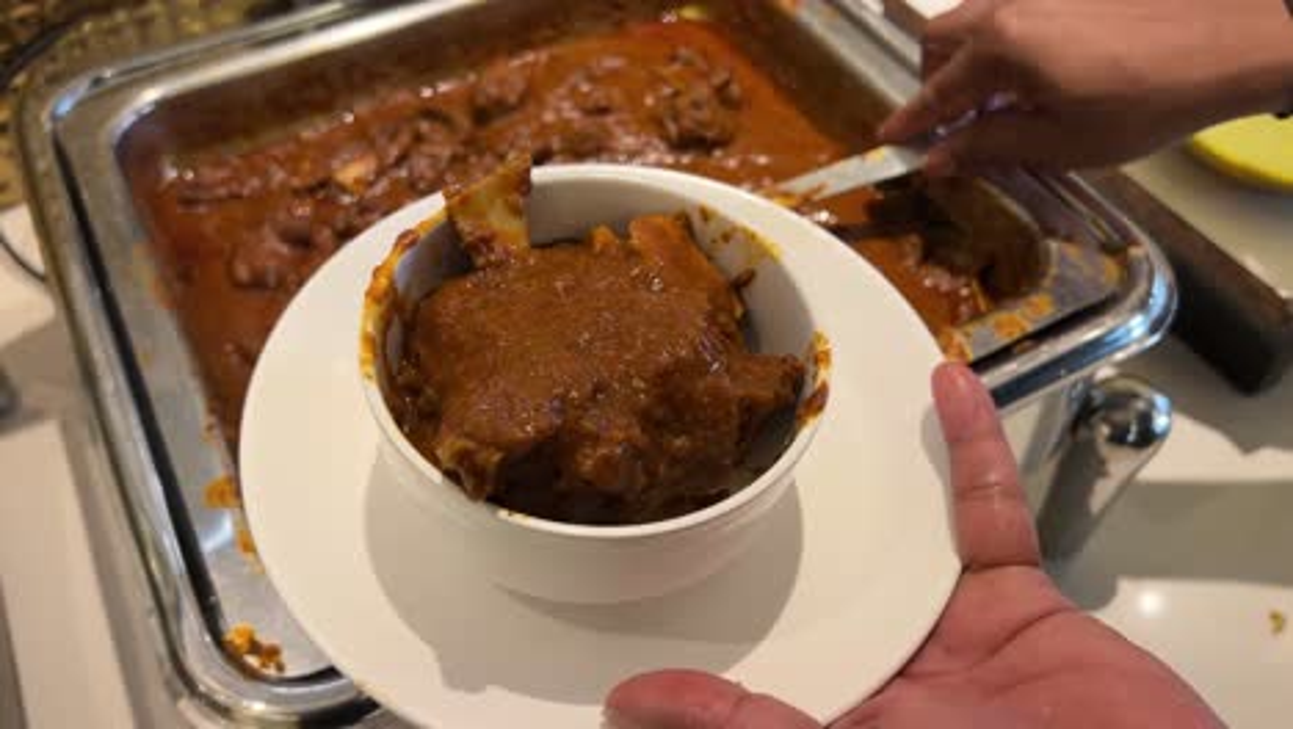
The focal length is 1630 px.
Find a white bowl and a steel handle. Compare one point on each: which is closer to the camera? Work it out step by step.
White bowl: at (564, 542), depth ~ 34.5 cm
Steel handle: at (1100, 459), depth ~ 53.2 cm
Compare the depths: 34.5 < 53.2
Answer: white bowl
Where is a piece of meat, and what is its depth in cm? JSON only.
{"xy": [589, 379], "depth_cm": 35.3}
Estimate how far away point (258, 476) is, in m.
0.39
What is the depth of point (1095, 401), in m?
0.53
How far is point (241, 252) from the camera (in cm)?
56.9
